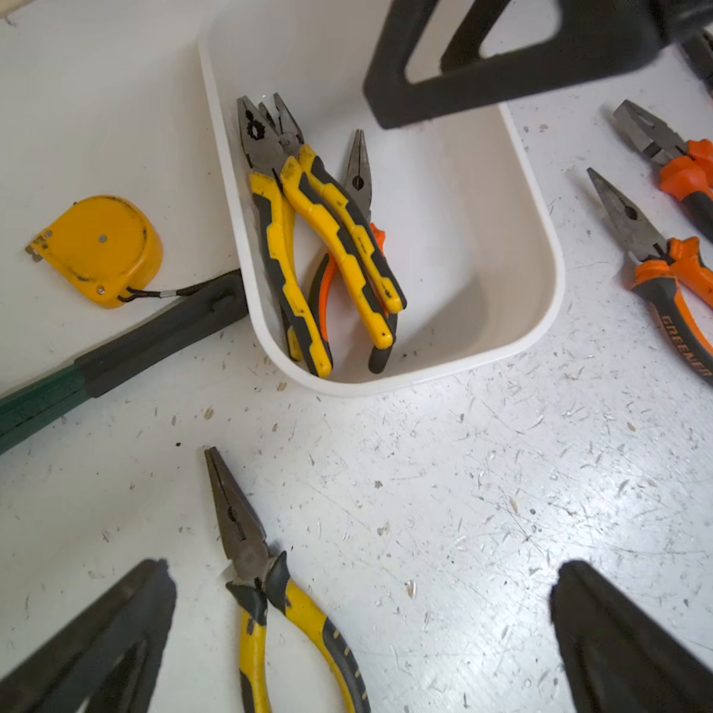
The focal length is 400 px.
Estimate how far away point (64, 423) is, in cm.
23.1
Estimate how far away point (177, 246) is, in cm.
26.3
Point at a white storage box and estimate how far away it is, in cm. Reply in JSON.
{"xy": [471, 251], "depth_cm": 27.7}
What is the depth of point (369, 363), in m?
0.25
